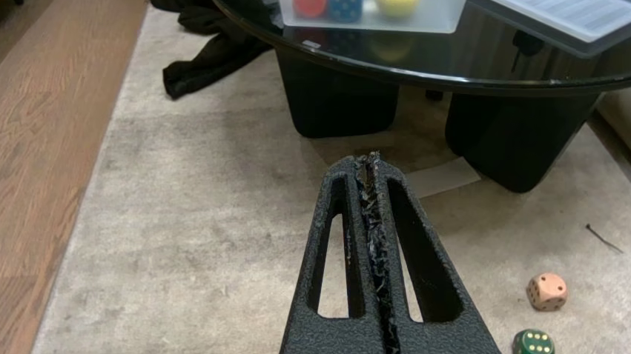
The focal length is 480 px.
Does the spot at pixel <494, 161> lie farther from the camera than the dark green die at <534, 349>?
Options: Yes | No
Yes
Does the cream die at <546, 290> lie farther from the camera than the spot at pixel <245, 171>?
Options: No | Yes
No
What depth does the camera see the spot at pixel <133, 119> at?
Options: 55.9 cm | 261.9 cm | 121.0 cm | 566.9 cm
121.0 cm
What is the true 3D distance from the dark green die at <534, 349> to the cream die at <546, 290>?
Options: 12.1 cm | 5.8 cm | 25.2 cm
12.1 cm
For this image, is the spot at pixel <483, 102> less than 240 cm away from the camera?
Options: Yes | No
Yes
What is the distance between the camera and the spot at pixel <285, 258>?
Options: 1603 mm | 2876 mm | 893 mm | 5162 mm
893 mm
